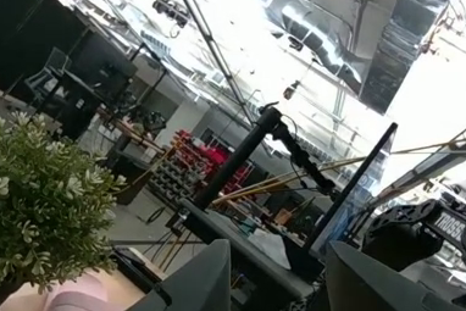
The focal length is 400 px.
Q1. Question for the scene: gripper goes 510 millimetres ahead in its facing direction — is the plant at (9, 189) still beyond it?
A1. no

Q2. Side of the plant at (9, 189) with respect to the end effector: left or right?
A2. left

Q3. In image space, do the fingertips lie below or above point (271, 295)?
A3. above

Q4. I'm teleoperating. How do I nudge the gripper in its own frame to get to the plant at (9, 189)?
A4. left: 212 millimetres / down: 60 millimetres / forward: 218 millimetres

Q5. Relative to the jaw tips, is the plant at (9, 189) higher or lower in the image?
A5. higher

